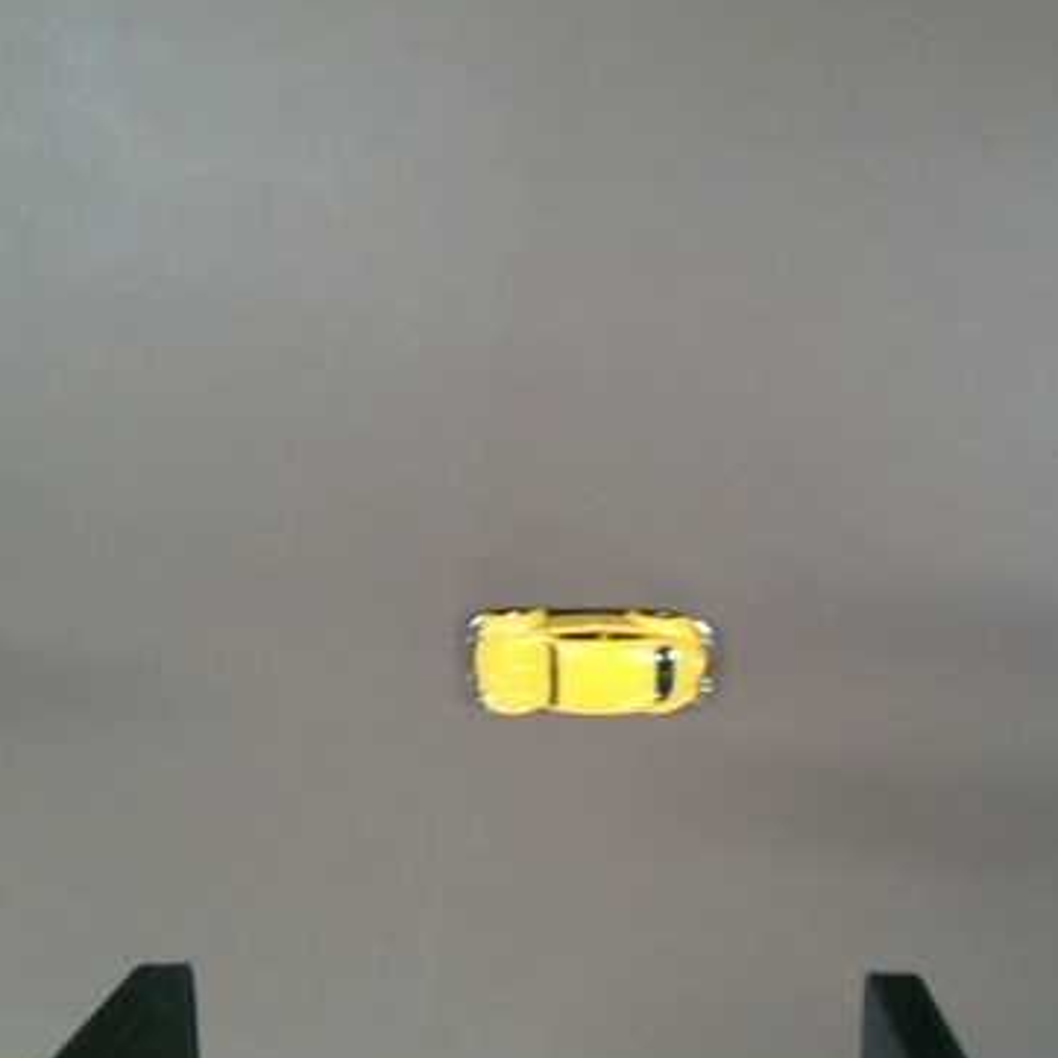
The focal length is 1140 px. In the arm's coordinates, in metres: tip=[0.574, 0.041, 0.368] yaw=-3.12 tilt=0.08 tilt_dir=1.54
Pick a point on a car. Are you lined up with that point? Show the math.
Car: at (593, 666)
Where the gripper would land: (585, 562)
Offset right in the image ~ 0.004 m
Offset up in the image ~ -0.041 m
Image right, in the arm's axes = (cos(yaw), sin(yaw)) = (cos(-3.12), sin(-3.12)) = (-1.000, -0.022)
Image up, in the arm's axes = (-sin(yaw), cos(yaw)) = (0.022, -1.000)
Move = offset right * image right + offset up * image up = 0.004 * (-1.000, -0.022) + (-0.041) * (0.022, -1.000) = (-0.005, 0.041) m
Goal = tip + move = (0.574, 0.041) + (-0.005, 0.041) = (0.569, 0.082) m
Length of the move = sqrt((-0.005)**2 + 0.041**2) = 0.041 m
Lined up (within 0.02 m)? 0.041 >= 0.02, so no
